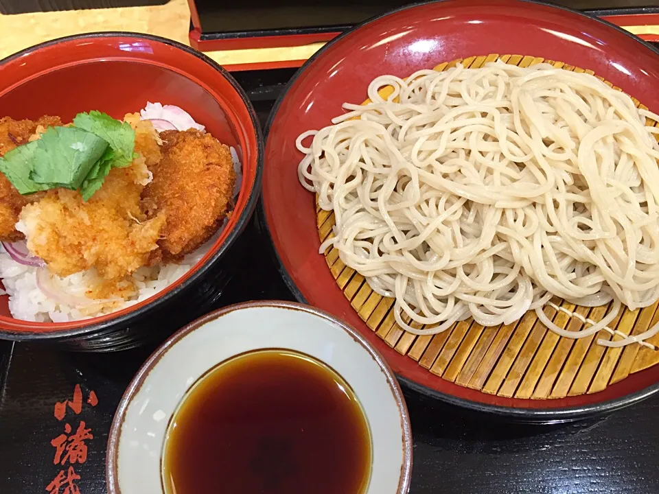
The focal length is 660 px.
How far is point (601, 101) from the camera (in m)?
0.37
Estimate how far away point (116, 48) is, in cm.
33.8
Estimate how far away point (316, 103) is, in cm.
39.7
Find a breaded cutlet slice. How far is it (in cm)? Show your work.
Pixel: (190, 190)
Opposite edges: (179, 259), (198, 131)
Size in the image = sqrt((198 - 179)^2 + (259 - 131)^2) = 129 px
Real size ≈ 6.2 cm
Distance = focal length * real size / size in the image = 660 * 6.2 / 129 = 31.7 cm
